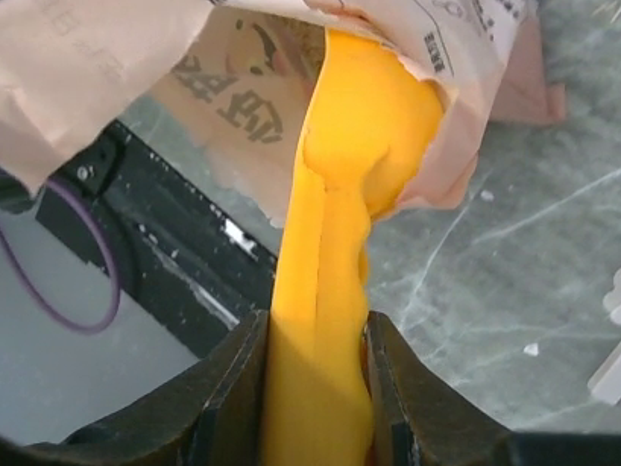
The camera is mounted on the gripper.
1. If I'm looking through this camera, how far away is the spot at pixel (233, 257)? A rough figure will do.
46 cm.
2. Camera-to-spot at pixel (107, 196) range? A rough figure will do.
50 cm.
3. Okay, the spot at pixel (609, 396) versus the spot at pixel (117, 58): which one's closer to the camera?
The spot at pixel (117, 58).
